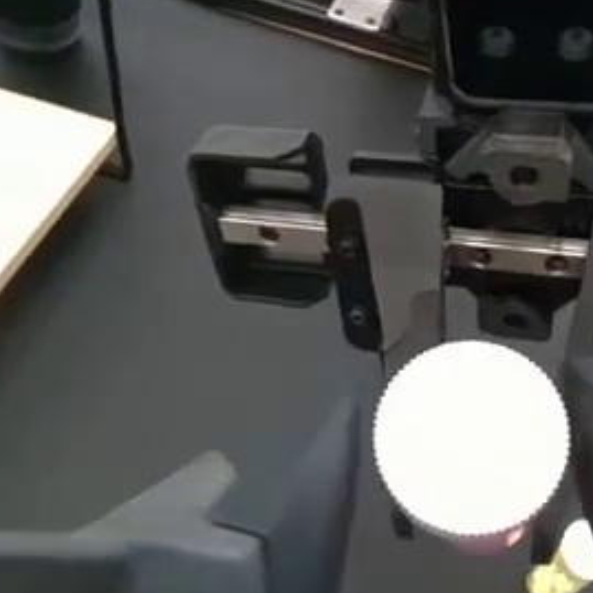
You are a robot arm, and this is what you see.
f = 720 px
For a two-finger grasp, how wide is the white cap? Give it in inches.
Just about 1.0 inches.
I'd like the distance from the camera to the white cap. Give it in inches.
3.7 inches or so.
